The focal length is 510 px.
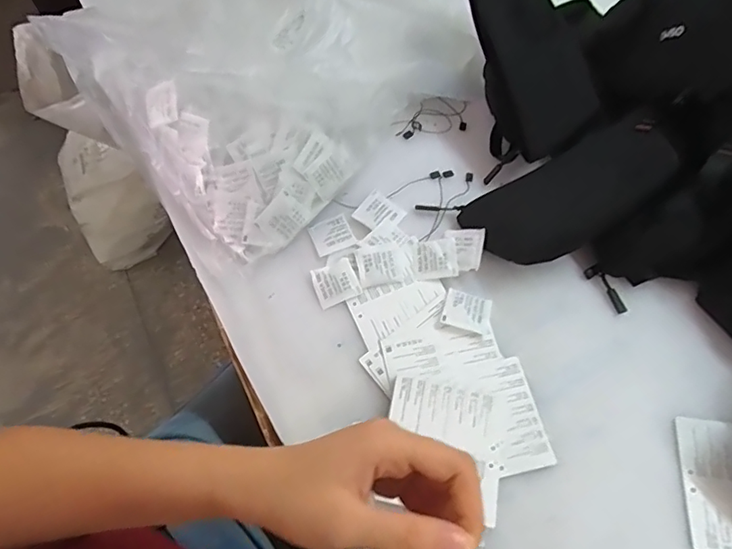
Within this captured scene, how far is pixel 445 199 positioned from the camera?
53.6cm

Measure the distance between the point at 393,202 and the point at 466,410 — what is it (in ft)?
0.725

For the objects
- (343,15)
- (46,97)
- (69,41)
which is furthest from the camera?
(46,97)

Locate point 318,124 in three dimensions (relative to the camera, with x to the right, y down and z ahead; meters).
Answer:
(-0.046, -0.144, 0.492)

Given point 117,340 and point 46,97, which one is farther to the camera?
point 117,340

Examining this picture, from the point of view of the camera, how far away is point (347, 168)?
1.686 feet

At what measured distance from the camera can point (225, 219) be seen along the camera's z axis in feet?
1.610

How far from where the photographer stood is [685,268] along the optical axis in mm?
489

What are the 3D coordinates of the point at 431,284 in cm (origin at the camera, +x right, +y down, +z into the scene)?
(6.1, 1.0, 48.8)

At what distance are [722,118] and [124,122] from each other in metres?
0.572

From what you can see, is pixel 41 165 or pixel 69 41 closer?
pixel 69 41

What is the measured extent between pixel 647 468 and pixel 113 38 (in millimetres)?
650

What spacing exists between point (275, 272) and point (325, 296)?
55 mm

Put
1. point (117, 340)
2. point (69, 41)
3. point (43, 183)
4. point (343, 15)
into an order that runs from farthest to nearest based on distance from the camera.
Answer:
1. point (43, 183)
2. point (117, 340)
3. point (69, 41)
4. point (343, 15)

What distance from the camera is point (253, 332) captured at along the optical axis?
0.475 m

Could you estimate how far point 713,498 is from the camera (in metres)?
0.417

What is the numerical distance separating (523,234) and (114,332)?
1.115 meters

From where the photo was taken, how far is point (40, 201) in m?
1.453

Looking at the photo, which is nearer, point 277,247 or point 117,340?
point 277,247

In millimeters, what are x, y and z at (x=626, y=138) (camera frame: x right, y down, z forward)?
(243, -127, 494)

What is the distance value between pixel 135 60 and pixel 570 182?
0.446 metres

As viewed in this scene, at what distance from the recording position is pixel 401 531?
23.4 cm

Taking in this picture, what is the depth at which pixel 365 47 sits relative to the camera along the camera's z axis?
47.4cm
